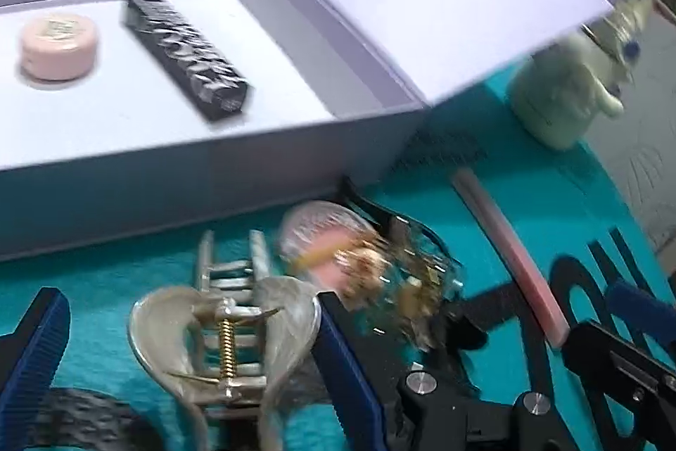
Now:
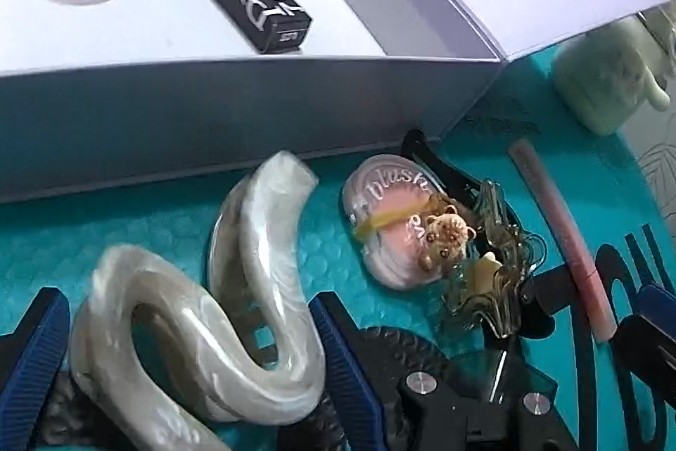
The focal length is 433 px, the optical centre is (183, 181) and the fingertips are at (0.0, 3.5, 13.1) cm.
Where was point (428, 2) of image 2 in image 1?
[357, 58]
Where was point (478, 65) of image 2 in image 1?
[401, 115]
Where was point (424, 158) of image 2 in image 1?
[355, 201]
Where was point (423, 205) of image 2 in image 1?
[347, 243]
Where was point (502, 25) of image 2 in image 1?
[425, 72]
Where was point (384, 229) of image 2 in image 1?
[312, 266]
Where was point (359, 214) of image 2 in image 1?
[288, 255]
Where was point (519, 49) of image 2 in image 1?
[443, 92]
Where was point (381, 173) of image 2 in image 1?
[308, 218]
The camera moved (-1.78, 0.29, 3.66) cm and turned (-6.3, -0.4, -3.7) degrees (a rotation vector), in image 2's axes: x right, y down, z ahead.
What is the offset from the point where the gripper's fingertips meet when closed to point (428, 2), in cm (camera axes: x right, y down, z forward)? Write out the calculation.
In image 1: (357, 58)
Lens distortion: too large to triangulate
Estimated depth ~ 18.1 cm
Right of the camera ~ 12.5 cm
Down from the camera ~ -9.1 cm
Offset = (right, down, depth) - fingertips = (12.5, -9.1, 18.1) - (0.0, 3.5, 13.1) = (12.5, -12.6, 5.0) cm
Would closing now pinch that exact spot? no
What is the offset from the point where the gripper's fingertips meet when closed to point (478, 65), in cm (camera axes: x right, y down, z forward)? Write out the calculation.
In image 1: (401, 115)
Lens distortion: too large to triangulate
Estimated depth ~ 14.4 cm
Right of the camera ~ 12.3 cm
Down from the camera ~ -4.8 cm
Offset = (right, down, depth) - fingertips = (12.3, -4.8, 14.4) - (0.0, 3.5, 13.1) = (12.3, -8.3, 1.3) cm
Would closing now pinch that exact spot? no
